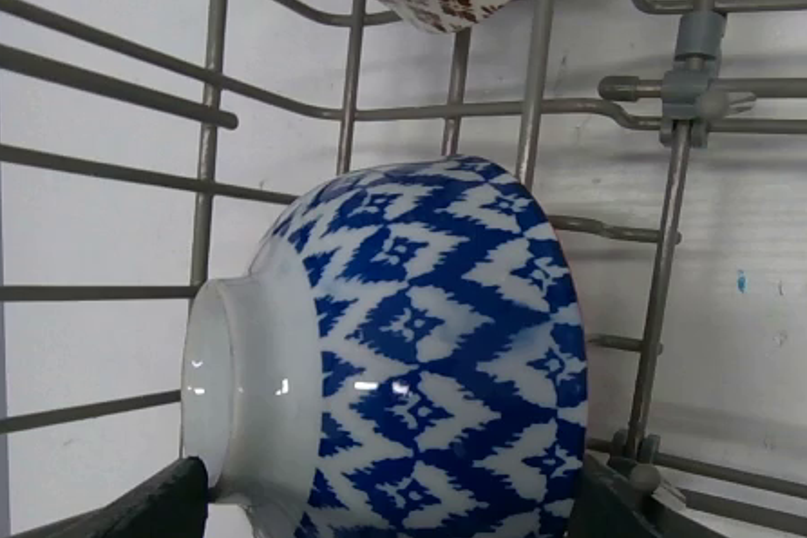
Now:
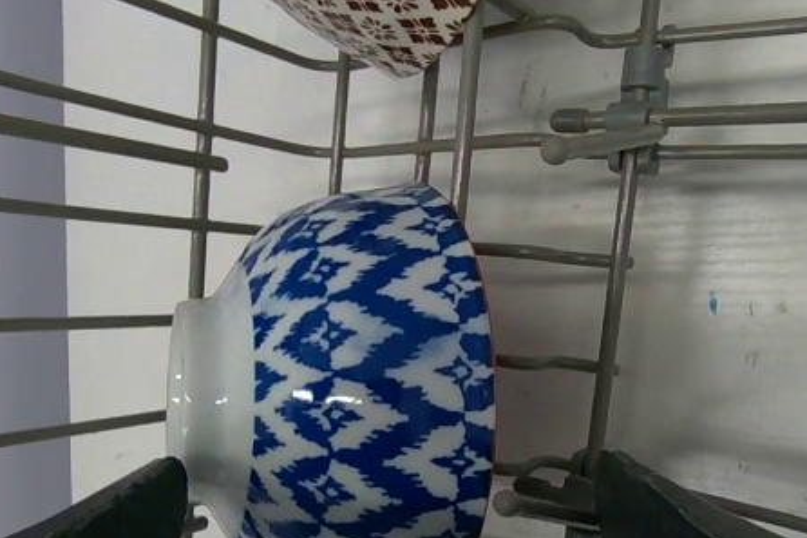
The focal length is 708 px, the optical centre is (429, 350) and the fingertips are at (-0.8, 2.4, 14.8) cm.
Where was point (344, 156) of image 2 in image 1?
[356, 119]
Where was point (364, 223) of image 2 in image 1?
[434, 200]
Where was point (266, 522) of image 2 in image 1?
[331, 528]
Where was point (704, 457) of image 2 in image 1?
[730, 436]
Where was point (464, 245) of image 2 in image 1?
[545, 227]
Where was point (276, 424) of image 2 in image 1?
[350, 421]
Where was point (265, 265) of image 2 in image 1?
[322, 242]
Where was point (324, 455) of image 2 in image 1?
[409, 456]
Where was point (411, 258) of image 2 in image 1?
[493, 239]
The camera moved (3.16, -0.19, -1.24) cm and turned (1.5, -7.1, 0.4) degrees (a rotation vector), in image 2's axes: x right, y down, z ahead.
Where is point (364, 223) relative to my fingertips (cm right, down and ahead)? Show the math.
Same point in image 1: (434, 200)
Lens distortion: small
Without the rotation = (434, 200) rotated by (-1.5, 7.1, -0.4) degrees = (521, 218)
Disparity in x = 521 - 364 = 157 px
Pixels from centre = 521 - 429 = 92 px
Depth = (focal length · move right - pixels from centre · move ahead) / disparity = (708 · 3.16 - 92 · (-1.24)) / 157 = (2237.28 - (-114.08)) / 157 = 2351.36 / 157 = 15.0 cm
Right of the camera = (x - centre x) · depth / focal length = (364 - 429) · 15.0 / 708 = -1.4 cm
Down from the camera = (y - centre y) · depth / focal length = (223 - 350) · 15.0 / 708 = -2.7 cm
Offset = (right, down, depth) - fingertips = (-1.4, -2.7, 15.0) - (-0.8, 2.4, 14.8) = (-0.6, -5.1, 0.2) cm
Between the fingers? no
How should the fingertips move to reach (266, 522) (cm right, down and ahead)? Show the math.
Same point in image 1: (331, 528)
Lens distortion: small
Without the rotation = (331, 528) rotated by (-1.5, 7.1, -0.4) degrees = (420, 546)
Disparity in x = 420 - 266 = 154 px
Pixels from centre = 420 - 429 = -9 px
Depth = (focal length · move right - pixels from centre · move ahead) / disparity = (708 · 3.16 - (-9) · (-1.24)) / 154 = (2237.28 - 11.16) / 154 = 2226.12 / 154 = 14.5 cm
Right of the camera = (x - centre x) · depth / focal length = (266 - 429) · 14.5 / 708 = -3.3 cm
Down from the camera = (y - centre y) · depth / focal length = (522 - 350) · 14.5 / 708 = 3.5 cm
Offset = (right, down, depth) - fingertips = (-3.3, 3.5, 14.5) - (-0.8, 2.4, 14.8) = (-2.5, 1.1, -0.3) cm
Between the fingers? maybe
